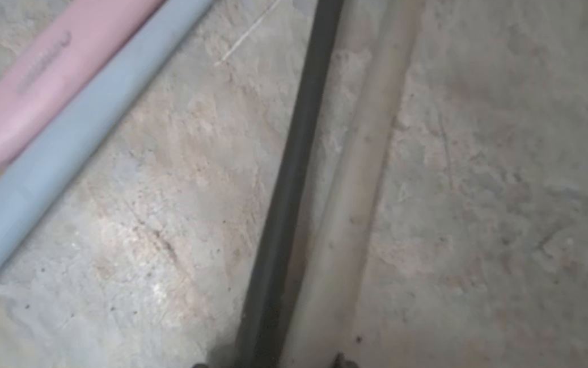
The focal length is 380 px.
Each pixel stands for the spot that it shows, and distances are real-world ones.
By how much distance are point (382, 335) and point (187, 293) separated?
5.2cm

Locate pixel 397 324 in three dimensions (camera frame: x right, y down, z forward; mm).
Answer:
(26, 34, 103)

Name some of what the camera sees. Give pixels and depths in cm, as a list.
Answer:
- black brush [304, 132]: 9.1 cm
- pink brush [122, 3]: 8.8 cm

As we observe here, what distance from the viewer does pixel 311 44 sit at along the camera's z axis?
0.091 m

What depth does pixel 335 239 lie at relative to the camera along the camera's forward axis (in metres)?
0.095

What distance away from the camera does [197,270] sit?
10.1 centimetres

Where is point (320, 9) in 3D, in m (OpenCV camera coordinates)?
(0.006, -0.039, 0.090)

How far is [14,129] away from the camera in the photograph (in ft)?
0.297

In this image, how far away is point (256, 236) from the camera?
3.96 inches

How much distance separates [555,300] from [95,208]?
121 mm

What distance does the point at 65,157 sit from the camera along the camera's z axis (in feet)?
0.303

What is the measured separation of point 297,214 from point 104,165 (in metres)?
0.053

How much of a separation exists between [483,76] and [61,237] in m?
0.117

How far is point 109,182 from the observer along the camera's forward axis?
99 mm

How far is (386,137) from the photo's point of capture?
0.096 metres
